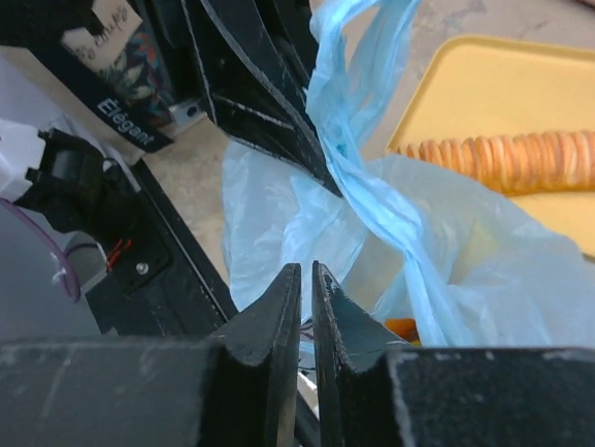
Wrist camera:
Point (x=112, y=152) is how far from the camera? (in cm) 58.9
What's the distance from my viewpoint to point (x=390, y=106)? (in cm) 47.6
How far away from the viewer does point (x=176, y=43) sit? (in cm) 17.4
From where this photo was taken, how far away is point (x=498, y=99)? (in cm) 42.9
Find the depth of point (x=371, y=46). (in cm) 14.8
Point (x=390, y=106) is how far from point (x=112, y=152)? (in cm) 39.4
